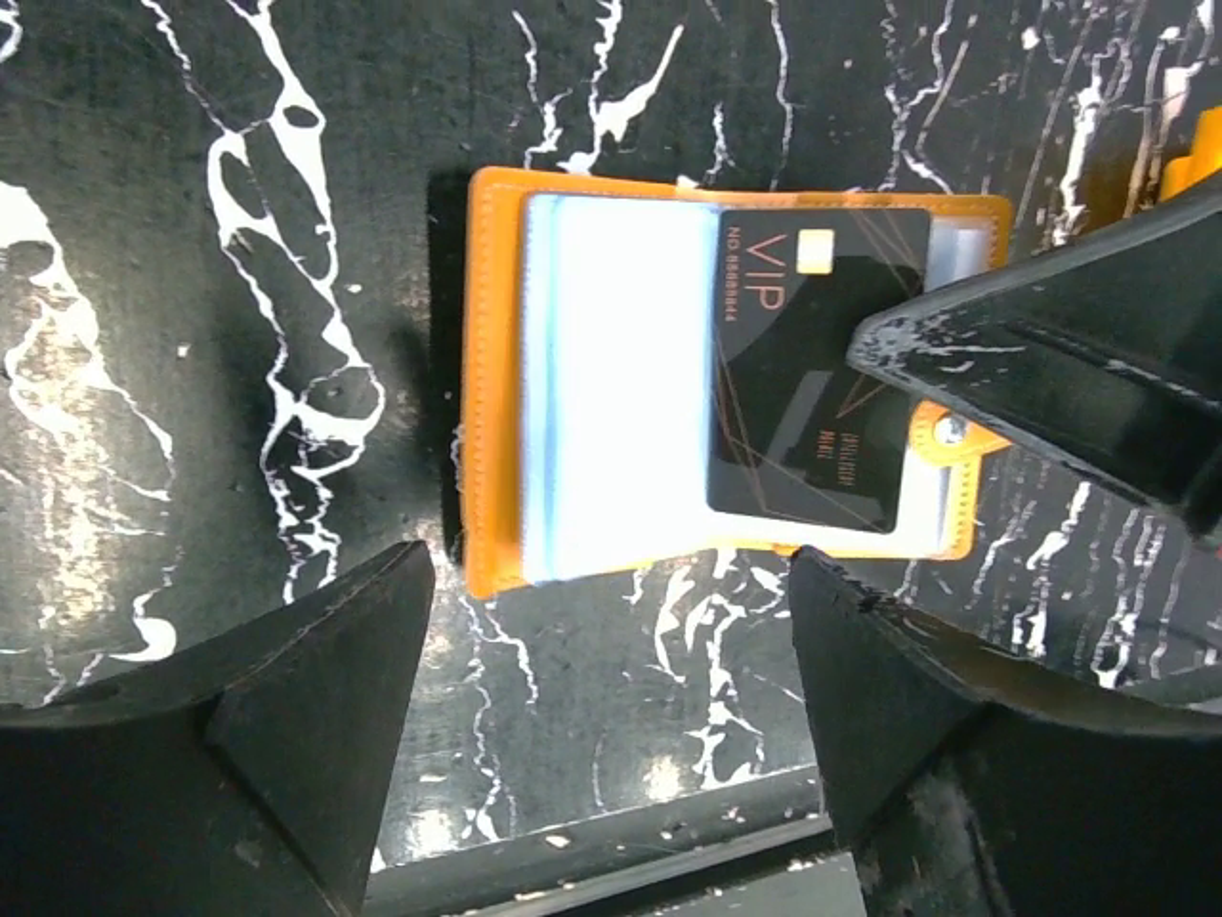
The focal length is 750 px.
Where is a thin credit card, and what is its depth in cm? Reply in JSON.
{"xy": [808, 434], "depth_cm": 20.4}
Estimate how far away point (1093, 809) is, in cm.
5.5
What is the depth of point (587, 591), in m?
0.219
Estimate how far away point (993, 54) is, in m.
0.235
